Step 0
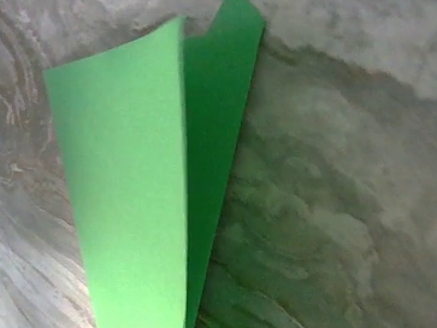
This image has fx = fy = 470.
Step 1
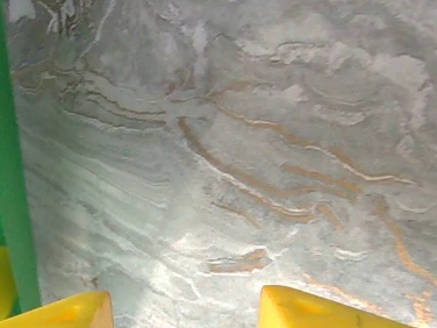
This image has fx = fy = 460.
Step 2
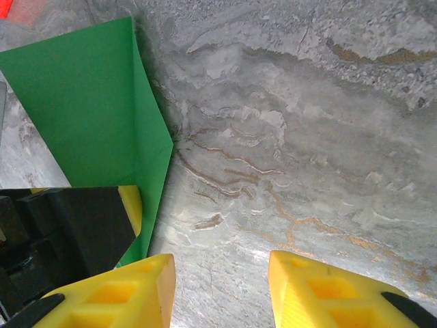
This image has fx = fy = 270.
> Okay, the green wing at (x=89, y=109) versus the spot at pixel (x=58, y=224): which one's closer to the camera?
the spot at pixel (x=58, y=224)
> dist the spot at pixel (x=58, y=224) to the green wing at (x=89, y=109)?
approximately 80 mm
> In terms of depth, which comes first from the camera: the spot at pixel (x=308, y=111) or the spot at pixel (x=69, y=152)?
the spot at pixel (x=308, y=111)
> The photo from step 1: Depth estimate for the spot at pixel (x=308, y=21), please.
approximately 119 mm
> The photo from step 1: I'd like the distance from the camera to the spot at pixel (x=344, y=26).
approximately 114 mm
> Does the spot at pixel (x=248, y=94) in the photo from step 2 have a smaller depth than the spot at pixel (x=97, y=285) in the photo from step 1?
yep
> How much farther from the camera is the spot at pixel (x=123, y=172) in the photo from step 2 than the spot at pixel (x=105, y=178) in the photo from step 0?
60 mm
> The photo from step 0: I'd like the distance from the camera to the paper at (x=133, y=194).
approximately 127 mm
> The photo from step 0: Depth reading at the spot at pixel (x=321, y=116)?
approximately 88 mm
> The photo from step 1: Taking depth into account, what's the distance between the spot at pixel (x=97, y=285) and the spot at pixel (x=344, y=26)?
approximately 143 mm
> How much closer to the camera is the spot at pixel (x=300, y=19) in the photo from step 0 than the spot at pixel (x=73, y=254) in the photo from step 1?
113 mm
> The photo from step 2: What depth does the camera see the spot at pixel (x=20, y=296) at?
approximately 115 mm
